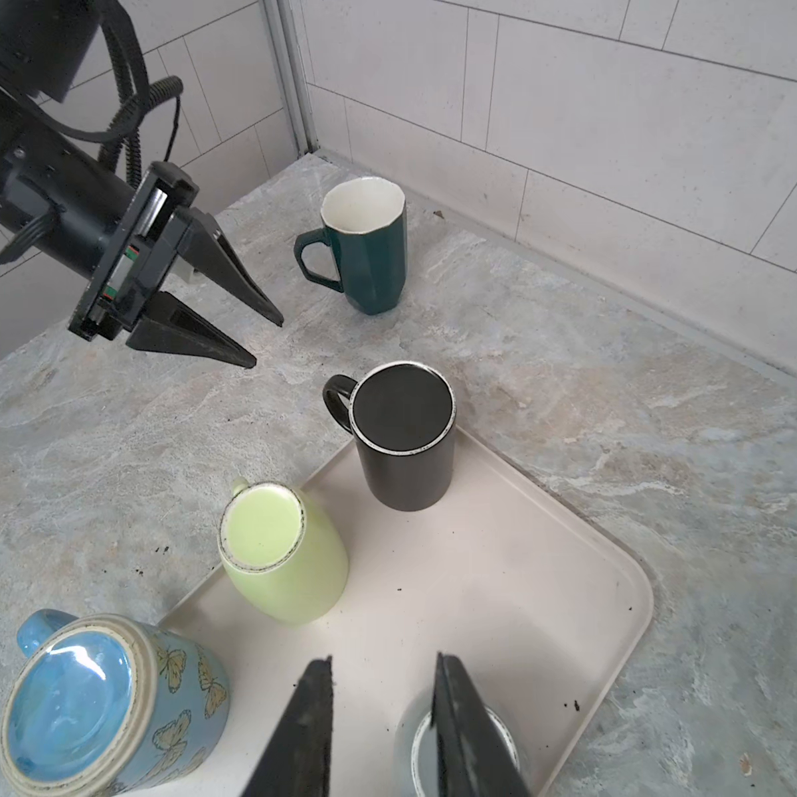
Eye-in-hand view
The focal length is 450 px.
Would someone who claims the blue mug near [115, 718] lies left of the image centre be mistaken?
No

If you sort the blue mug near [115, 718] and the black mug near [398, 410] by negative x ascending, which is at index 0, the black mug near [398, 410] or the blue mug near [115, 718]?
The black mug

If this photo were flipped horizontally, would the handle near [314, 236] appear on the right or left side of the gripper?
Right

Under the rule 'ignore the blue mug near [115, 718] unless it is the farther of it and the handle from the lens', is the blue mug near [115, 718] ignored?
Yes

If a flash went off at the camera, which object would its light reach first, the handle or the blue mug near [115, 718]?
The blue mug

